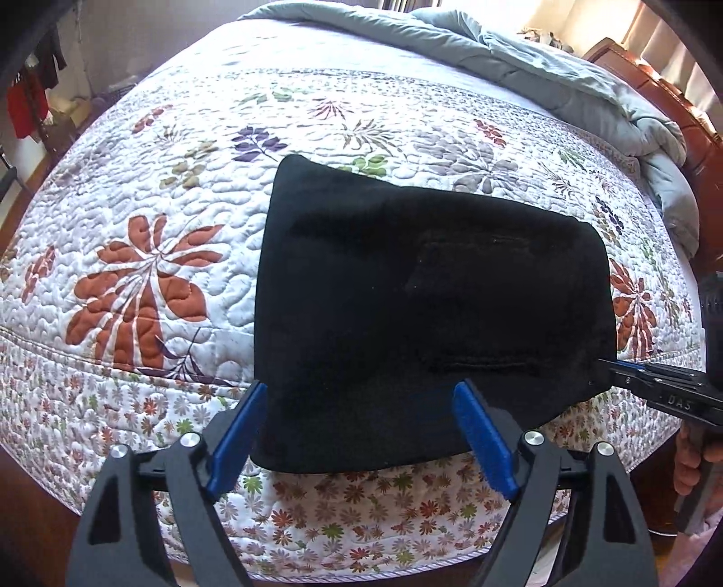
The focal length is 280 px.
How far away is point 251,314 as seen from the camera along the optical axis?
18.3 centimetres

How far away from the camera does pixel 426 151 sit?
0.298 meters

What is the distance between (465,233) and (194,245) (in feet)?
0.693

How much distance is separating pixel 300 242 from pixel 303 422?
0.108 meters

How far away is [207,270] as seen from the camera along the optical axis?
18.9 centimetres

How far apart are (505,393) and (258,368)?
15.5cm

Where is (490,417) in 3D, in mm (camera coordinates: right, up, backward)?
(44, -38, -82)

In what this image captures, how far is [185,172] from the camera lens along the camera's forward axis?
0.229 meters

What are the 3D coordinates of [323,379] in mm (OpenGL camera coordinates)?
(-20, -39, -146)

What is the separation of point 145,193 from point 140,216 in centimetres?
3.8

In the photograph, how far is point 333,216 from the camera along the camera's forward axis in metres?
0.172

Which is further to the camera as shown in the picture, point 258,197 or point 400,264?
point 258,197

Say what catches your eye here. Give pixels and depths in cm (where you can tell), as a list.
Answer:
- grey duvet [588,90]
- wooden headboard [655,86]
- white floral quilt [181,203]: 21.1 cm

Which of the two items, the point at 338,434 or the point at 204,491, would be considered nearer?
the point at 204,491

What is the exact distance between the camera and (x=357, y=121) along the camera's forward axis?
31.6 cm

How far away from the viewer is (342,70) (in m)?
0.441

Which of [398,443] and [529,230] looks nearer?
[398,443]

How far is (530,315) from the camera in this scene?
16.9 cm
